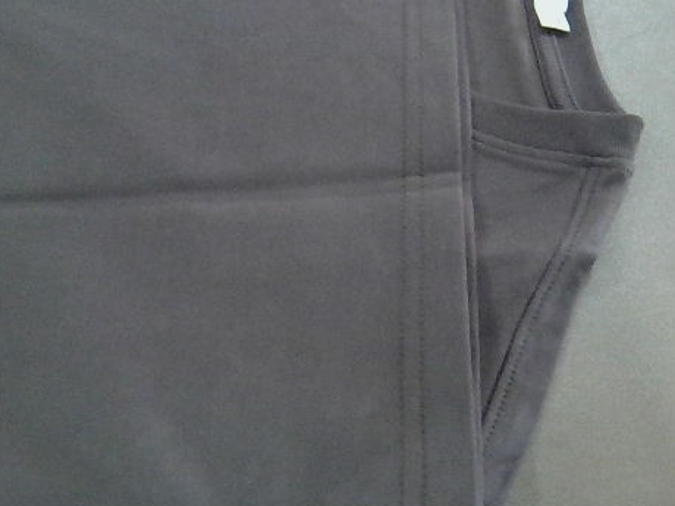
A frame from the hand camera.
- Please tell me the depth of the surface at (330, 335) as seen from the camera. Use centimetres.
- 21.9 cm
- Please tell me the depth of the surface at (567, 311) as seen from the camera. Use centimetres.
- 22.0 cm
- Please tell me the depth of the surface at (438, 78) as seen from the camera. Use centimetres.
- 26.1 cm
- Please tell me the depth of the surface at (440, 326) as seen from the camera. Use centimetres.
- 21.9 cm
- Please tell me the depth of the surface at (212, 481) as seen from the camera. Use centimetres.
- 20.2 cm
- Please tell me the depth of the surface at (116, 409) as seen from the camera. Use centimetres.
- 21.3 cm
